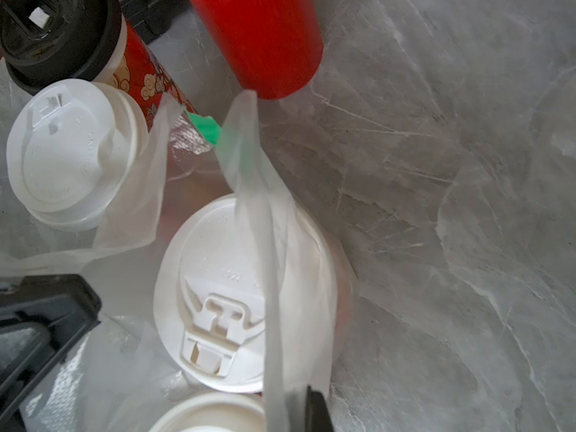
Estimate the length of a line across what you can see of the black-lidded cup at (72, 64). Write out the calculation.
Real span ≈ 7.8 cm
Opposite edges: (31, 93), (129, 26)
Apparent span = sqrt((129 - 31)^2 + (93 - 26)^2) = 119 px
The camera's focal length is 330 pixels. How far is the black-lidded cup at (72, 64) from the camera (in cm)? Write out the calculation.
Depth = focal length * real span / apparent span = 330 * 7.8 / 119 = 21.6 cm
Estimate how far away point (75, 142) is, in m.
0.191
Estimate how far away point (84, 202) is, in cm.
18.7
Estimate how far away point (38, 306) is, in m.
0.100
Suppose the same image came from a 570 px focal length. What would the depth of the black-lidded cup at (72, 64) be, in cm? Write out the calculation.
Depth = focal length * real span / apparent span = 570 * 7.8 / 119 = 37.4 cm
